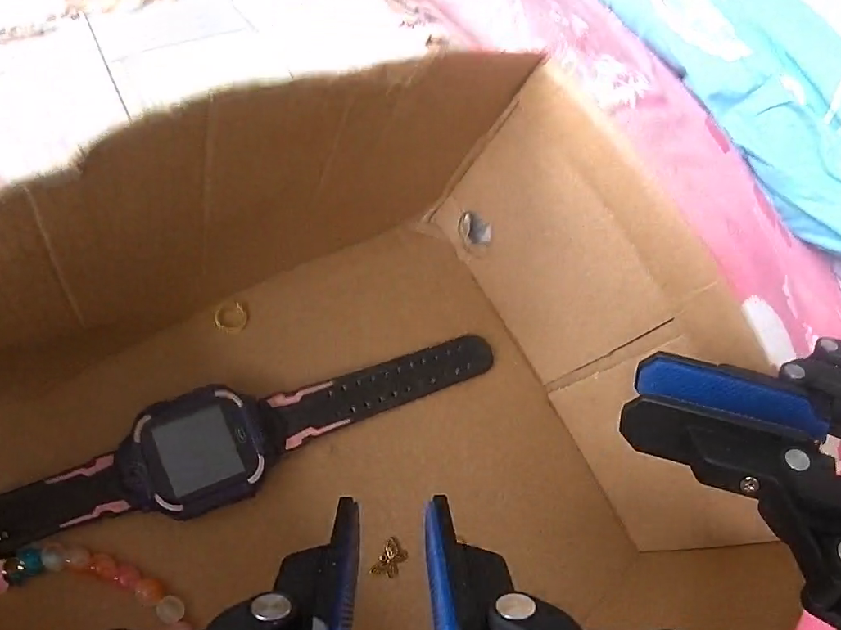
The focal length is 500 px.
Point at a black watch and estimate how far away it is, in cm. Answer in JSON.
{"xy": [201, 450], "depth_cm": 15.9}
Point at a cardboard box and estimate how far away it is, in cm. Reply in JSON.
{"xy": [1, 351], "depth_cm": 11.2}
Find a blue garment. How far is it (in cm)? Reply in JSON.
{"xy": [715, 44], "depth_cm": 35.2}
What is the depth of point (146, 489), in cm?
15.0
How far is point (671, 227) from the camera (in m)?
0.145
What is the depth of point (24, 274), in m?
0.097
